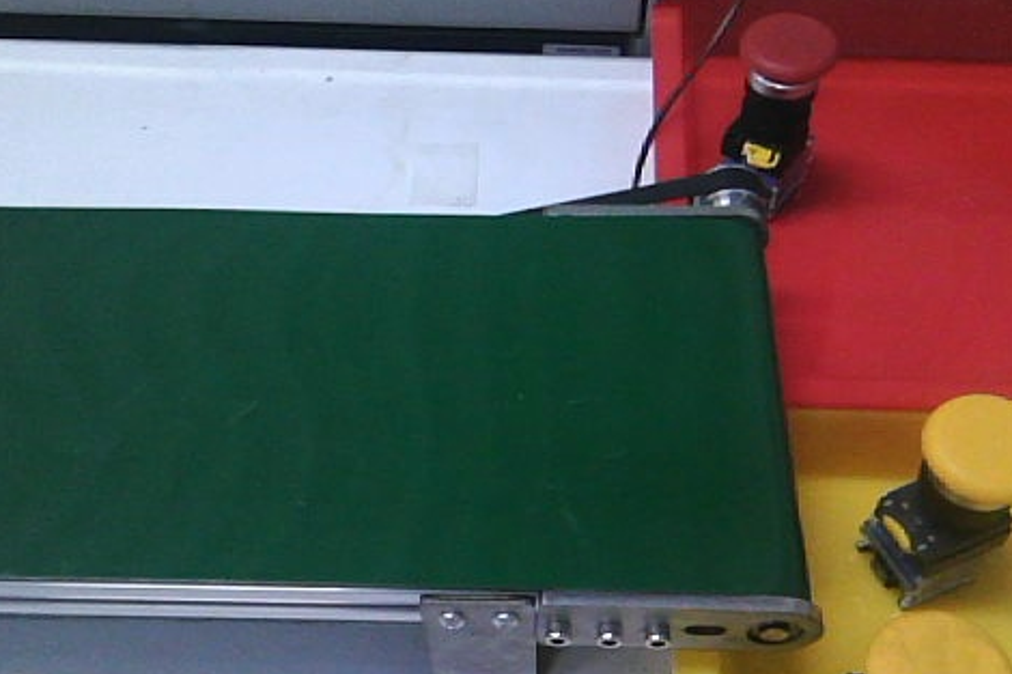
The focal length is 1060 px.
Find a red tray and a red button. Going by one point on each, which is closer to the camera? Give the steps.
Red tray: pixel (989, 233), depth: about 46.2 cm
Red button: pixel (789, 46), depth: about 41.4 cm
Comparison: 41.4 < 46.2
Closer to the camera: red button
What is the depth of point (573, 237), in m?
0.371
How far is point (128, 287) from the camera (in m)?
0.362
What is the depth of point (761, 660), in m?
0.359
